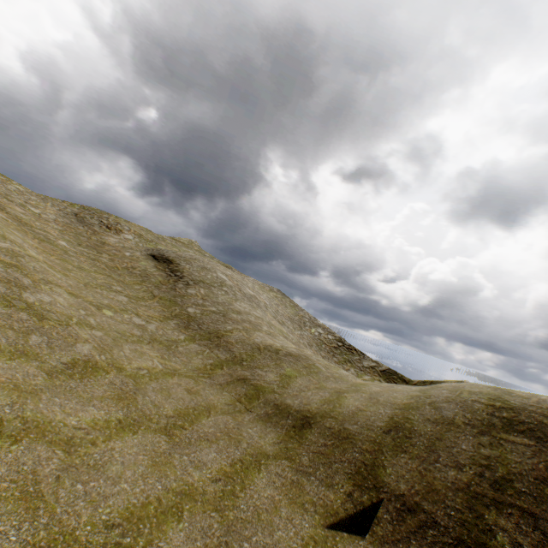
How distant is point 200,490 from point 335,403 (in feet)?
24.0

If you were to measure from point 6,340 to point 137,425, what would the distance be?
5168 mm

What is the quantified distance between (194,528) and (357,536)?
464 cm

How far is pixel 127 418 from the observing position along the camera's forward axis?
30.3 feet

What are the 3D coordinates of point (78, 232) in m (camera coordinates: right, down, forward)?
(-19.87, -4.22, 27.83)

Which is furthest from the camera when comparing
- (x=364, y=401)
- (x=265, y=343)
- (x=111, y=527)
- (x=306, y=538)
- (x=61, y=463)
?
(x=265, y=343)

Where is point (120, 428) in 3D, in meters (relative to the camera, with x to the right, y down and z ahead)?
(-4.87, 4.90, 8.69)

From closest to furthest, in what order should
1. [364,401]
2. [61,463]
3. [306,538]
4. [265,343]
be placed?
[61,463] < [306,538] < [364,401] < [265,343]

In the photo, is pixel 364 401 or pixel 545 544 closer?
pixel 545 544

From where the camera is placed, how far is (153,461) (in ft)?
26.5

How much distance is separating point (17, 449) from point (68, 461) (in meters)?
1.14

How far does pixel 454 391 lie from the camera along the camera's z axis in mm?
13727

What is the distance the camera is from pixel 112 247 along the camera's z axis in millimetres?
28781

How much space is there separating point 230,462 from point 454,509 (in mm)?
6990

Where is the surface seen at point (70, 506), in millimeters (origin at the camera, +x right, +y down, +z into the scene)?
(-4436, 5071, 5977)

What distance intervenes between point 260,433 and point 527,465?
9315mm

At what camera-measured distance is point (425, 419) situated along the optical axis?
11672 mm

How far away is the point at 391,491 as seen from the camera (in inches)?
347

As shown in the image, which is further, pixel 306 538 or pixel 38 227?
pixel 38 227

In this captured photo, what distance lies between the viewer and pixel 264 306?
34406 millimetres

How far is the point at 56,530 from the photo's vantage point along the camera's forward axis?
5512 mm

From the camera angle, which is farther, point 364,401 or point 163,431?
point 364,401

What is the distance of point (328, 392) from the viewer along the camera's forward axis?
14.5 m
